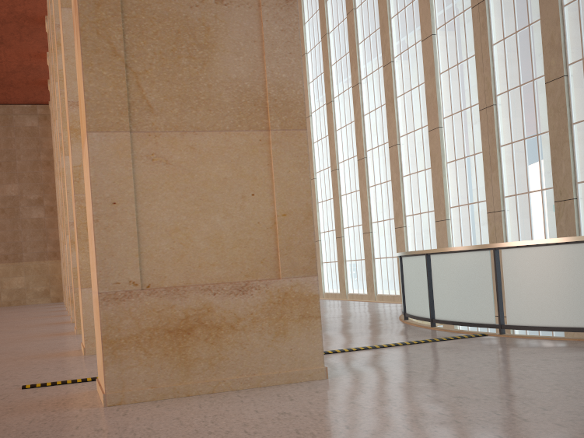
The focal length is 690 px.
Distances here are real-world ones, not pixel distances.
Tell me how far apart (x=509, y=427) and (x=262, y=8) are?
21.2 feet

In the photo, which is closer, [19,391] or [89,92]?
[89,92]

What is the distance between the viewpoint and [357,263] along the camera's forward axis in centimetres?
3412

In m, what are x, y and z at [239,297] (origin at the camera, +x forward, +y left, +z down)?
(9.29, 0.72, 1.07)

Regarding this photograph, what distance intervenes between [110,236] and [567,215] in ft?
49.9

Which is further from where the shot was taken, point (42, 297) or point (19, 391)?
point (42, 297)

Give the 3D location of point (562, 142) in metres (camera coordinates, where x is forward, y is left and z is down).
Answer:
(20.17, -7.75, -2.17)

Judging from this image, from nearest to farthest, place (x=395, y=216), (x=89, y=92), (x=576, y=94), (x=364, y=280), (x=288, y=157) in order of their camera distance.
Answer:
(x=89, y=92)
(x=288, y=157)
(x=576, y=94)
(x=395, y=216)
(x=364, y=280)

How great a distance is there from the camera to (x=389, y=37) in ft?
97.8

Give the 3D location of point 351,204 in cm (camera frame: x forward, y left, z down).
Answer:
(3437, -296, -68)

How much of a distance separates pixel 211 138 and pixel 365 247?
78.8ft

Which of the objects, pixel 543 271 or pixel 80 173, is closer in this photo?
pixel 543 271

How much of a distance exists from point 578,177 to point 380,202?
1233cm

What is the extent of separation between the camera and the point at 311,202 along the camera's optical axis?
976 cm

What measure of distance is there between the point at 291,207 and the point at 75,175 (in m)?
7.27

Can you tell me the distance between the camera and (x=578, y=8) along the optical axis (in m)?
19.6

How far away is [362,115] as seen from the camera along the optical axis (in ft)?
107

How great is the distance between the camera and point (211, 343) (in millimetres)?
9106

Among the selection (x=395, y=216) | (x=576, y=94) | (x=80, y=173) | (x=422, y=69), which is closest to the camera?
(x=80, y=173)

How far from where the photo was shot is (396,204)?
97.7 ft

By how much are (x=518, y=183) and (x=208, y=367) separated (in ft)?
52.4

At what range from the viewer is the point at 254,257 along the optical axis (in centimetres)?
944
